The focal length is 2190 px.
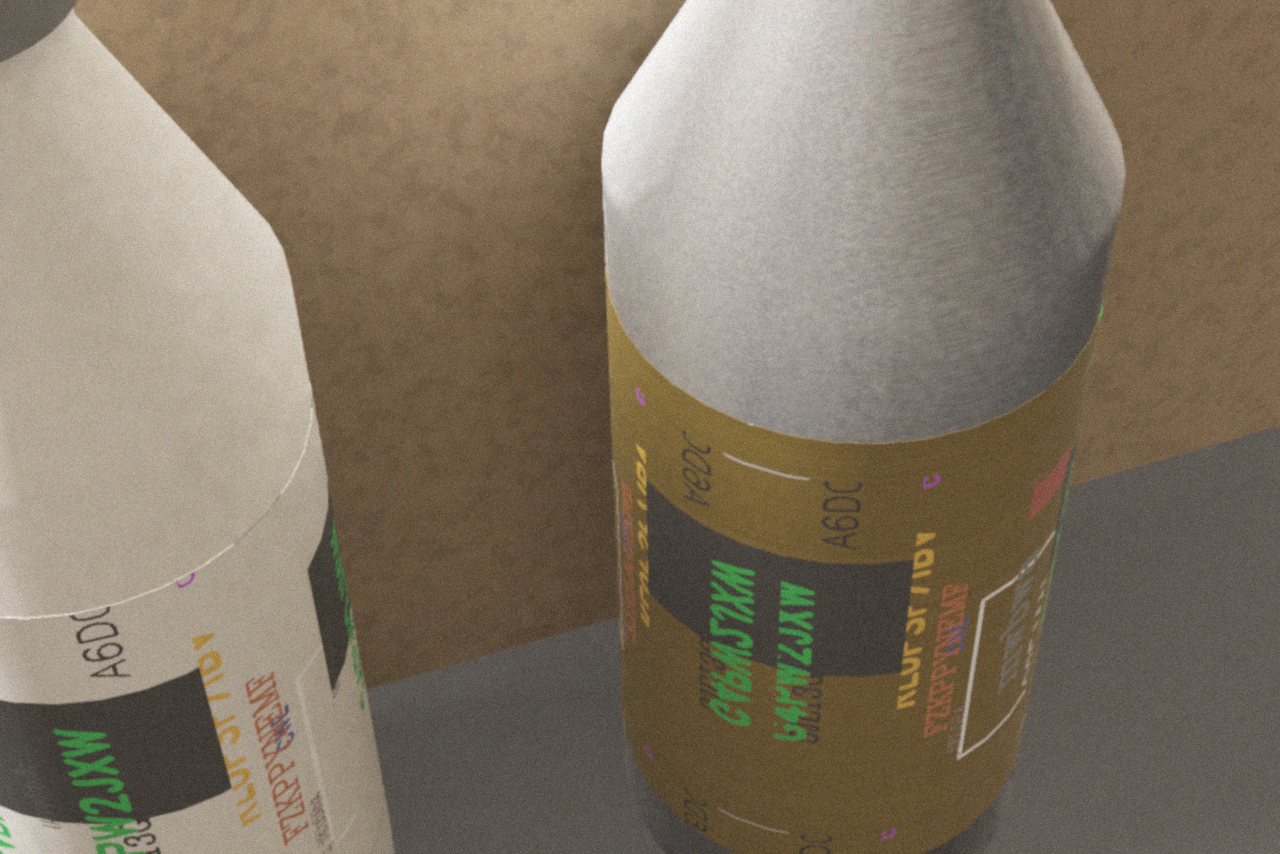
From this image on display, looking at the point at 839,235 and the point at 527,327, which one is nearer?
the point at 839,235

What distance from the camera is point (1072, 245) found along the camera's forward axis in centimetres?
26.3

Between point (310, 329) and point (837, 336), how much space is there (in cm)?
9.7

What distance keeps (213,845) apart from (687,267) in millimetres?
102

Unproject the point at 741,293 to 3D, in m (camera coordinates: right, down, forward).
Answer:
(0.012, -0.016, 0.259)

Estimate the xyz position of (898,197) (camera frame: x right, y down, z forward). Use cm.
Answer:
(3.0, -2.6, 25.2)

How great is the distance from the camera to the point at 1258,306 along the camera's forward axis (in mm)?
398

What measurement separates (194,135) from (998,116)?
0.355 feet

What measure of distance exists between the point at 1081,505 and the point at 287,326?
0.202m

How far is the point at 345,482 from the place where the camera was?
348 mm

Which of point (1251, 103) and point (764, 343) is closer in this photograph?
point (764, 343)

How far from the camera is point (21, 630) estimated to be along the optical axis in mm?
253

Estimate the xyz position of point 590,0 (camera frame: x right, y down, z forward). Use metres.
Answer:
(-0.007, -0.058, 0.298)

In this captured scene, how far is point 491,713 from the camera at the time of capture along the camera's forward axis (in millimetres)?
383

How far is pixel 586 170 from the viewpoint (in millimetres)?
319

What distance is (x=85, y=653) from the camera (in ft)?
0.844

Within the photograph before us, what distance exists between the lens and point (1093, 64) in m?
0.340

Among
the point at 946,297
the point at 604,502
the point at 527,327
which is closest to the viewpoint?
the point at 946,297

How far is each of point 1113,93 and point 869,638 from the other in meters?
0.104

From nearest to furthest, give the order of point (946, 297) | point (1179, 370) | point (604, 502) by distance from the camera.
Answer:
point (946, 297) → point (604, 502) → point (1179, 370)

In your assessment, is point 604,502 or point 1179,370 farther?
point 1179,370

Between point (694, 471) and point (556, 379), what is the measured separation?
0.218ft

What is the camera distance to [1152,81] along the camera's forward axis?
0.347 m
